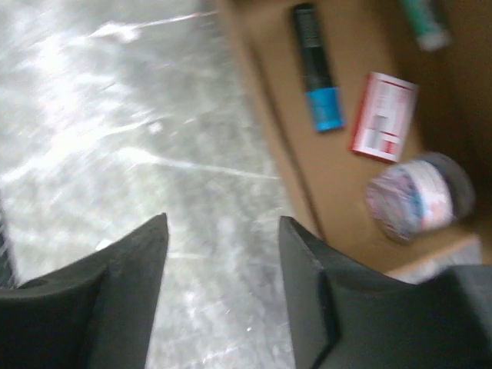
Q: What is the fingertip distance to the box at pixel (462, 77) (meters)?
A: About 0.269 m from the box at pixel (462, 77).
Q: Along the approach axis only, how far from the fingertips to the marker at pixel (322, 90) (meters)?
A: Approx. 0.152 m.
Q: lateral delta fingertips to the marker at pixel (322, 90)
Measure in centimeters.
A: 7.5 cm right or so.
